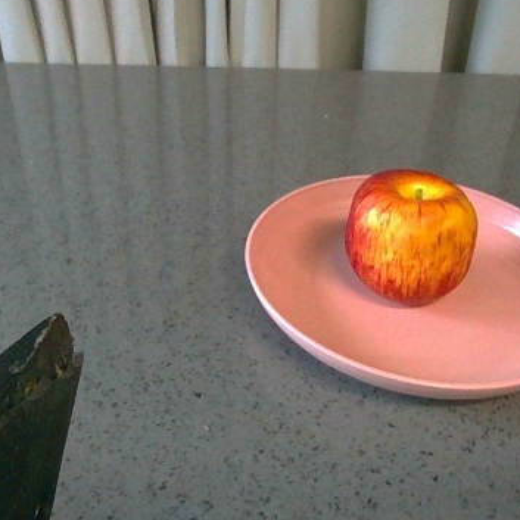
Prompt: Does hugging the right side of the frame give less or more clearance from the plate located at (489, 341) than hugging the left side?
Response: less

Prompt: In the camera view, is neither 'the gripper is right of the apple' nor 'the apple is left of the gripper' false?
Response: no

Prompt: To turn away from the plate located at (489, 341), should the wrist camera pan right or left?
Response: left

